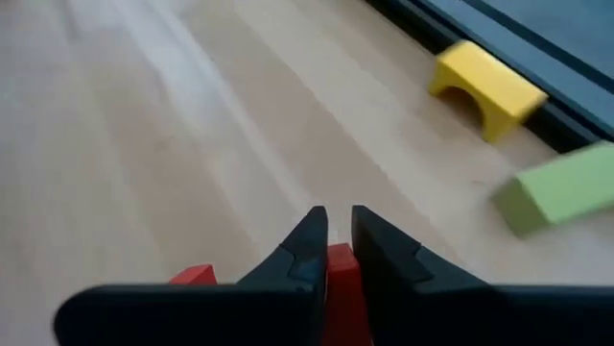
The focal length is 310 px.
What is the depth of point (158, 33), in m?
0.278
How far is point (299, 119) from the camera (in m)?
0.223
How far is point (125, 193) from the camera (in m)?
0.205
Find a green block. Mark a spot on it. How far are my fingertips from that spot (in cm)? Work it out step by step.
Where the fingertips would meet: pixel (335, 223), depth ≈ 10.9 cm
Green block: pixel (562, 187), depth ≈ 15.9 cm
Ahead = object depth − fingertip depth = 15.9 − 10.9 = 5.0 cm
Right of the fingertips ≈ 12.2 cm
Down from the fingertips ≈ -0.9 cm
Distance = √(ahead² + right² + down²) = √(5.0² + 12.2² + (-0.9)²) = 13.2 cm
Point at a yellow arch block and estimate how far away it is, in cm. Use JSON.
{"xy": [487, 88], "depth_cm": 19.0}
